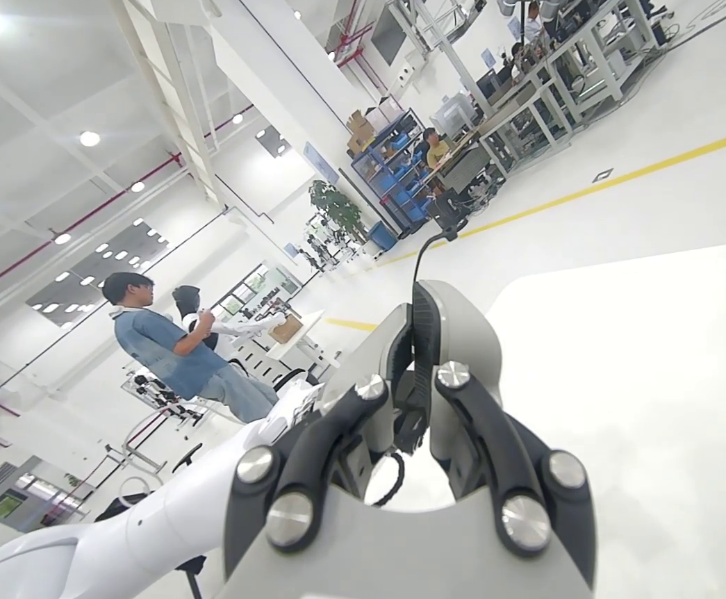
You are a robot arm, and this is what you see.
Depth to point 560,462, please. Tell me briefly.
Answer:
0.06m or so.
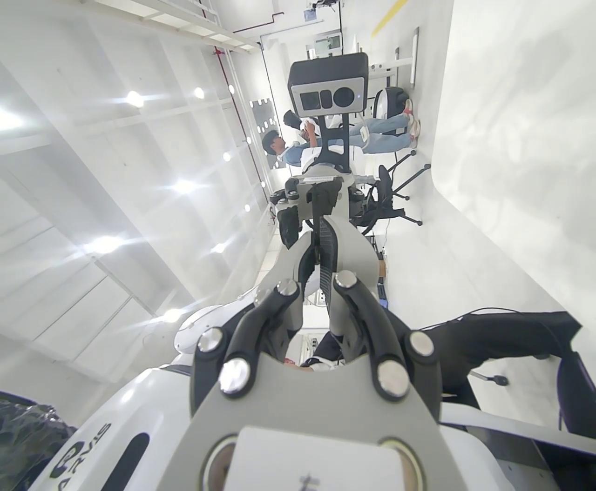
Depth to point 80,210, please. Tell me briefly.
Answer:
2.67m or so.
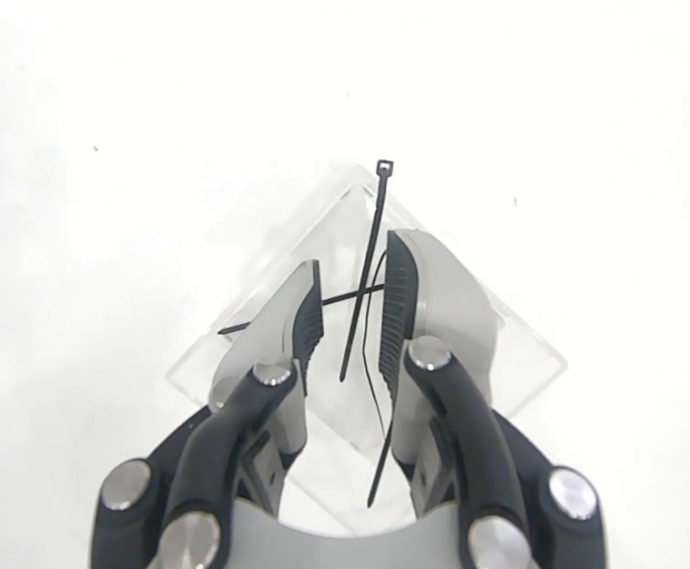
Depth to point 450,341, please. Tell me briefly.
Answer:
0.10m or so.
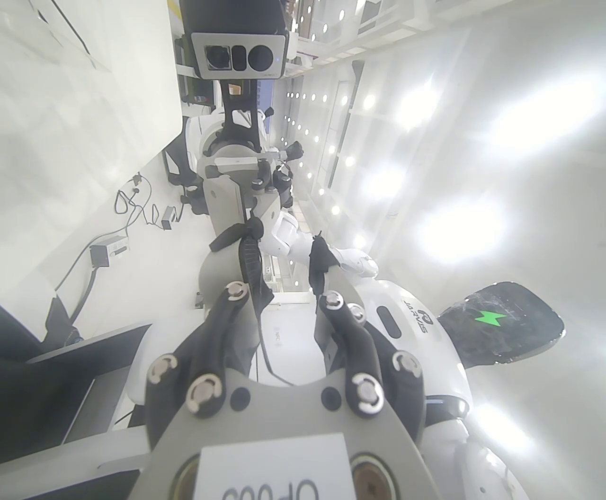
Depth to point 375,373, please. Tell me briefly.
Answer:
0.06m or so.
